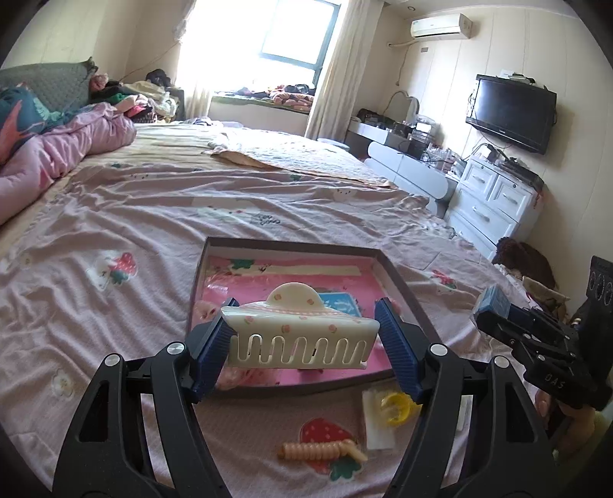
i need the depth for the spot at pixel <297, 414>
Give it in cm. That's 18 centimeters.
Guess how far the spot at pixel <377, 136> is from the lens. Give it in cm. Maybe 216 centimeters.
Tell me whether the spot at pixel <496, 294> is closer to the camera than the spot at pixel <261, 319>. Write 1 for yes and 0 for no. 0
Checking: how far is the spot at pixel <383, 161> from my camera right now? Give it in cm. 206 centimeters from the camera.
